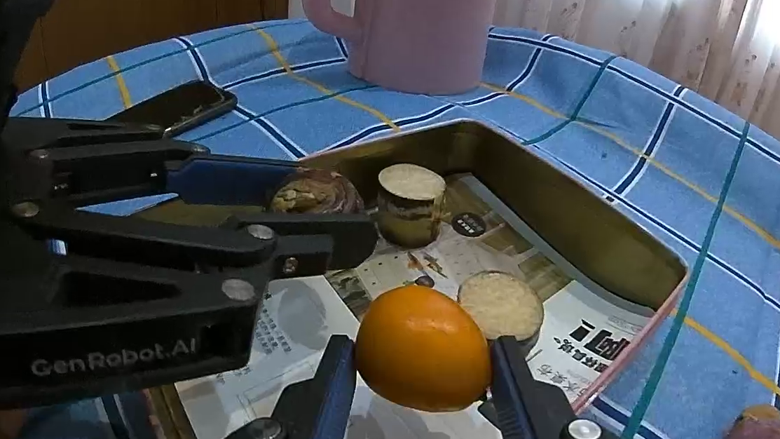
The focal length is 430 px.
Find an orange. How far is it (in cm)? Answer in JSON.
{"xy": [420, 349], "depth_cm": 10.7}
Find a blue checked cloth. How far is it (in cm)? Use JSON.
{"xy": [762, 305], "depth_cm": 21.2}
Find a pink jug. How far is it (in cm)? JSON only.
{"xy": [415, 33], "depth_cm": 35.3}
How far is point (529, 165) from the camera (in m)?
0.22
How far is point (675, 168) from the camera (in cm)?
31.8
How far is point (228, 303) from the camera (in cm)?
7.5
